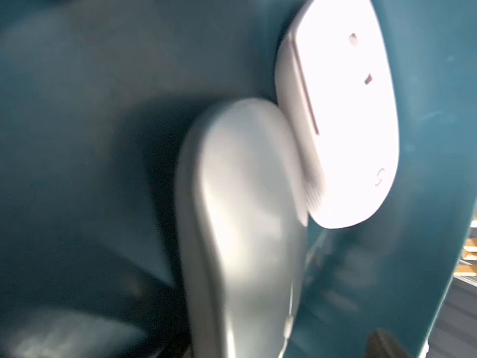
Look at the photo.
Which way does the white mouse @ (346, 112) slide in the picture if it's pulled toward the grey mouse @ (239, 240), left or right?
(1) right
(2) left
2
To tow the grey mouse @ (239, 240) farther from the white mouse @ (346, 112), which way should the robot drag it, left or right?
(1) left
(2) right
1
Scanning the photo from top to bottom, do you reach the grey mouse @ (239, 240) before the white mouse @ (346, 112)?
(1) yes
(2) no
2
